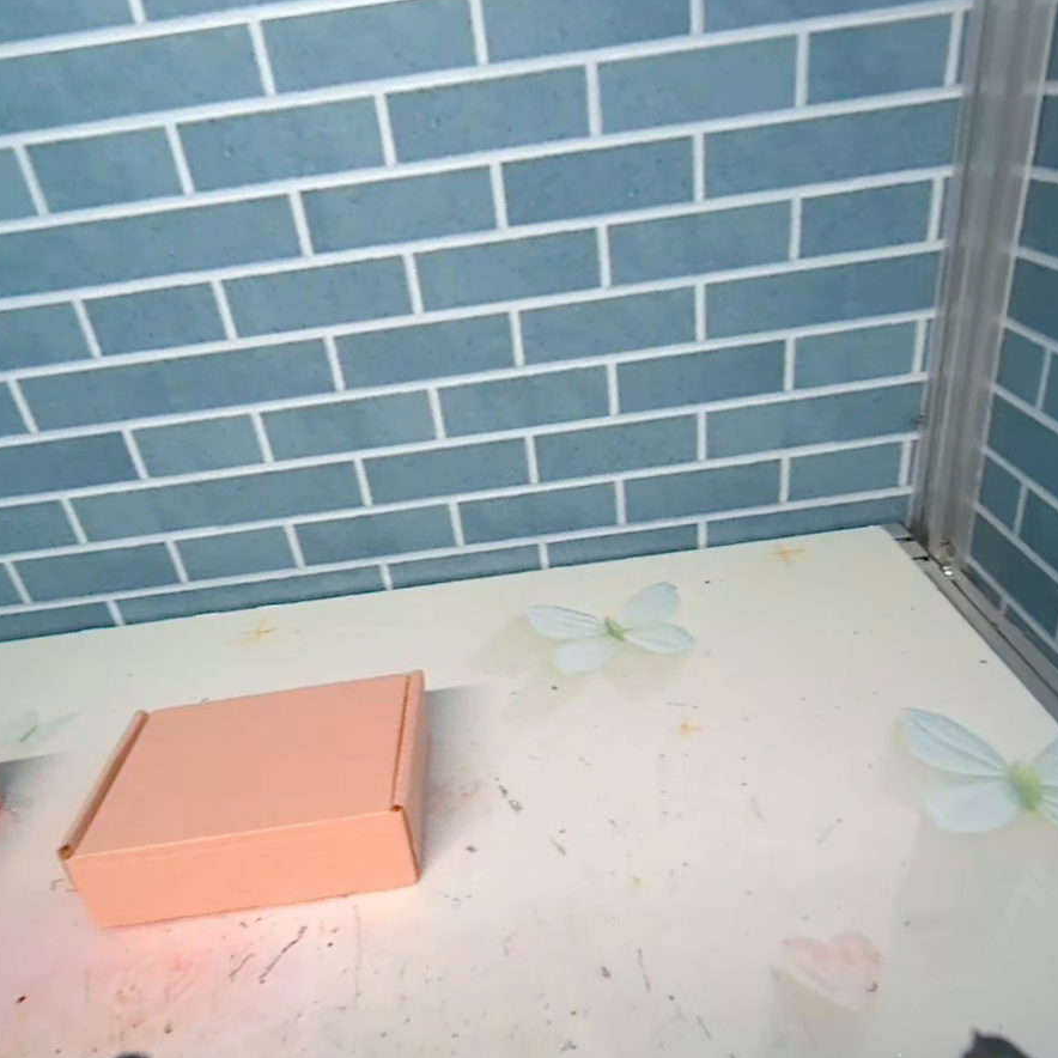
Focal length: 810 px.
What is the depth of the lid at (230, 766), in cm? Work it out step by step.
True span ≈ 14.1 cm
Edges: (110, 784), (398, 743)
Span in the image = √((398 - 110)² + (784 - 743)²) = 291 px
Depth = focal length · true span / span in the image = 810 · 14.1 / 291 = 39.2 cm
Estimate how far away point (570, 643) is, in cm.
52.3
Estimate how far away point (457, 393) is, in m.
0.57
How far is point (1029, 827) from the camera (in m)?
0.36
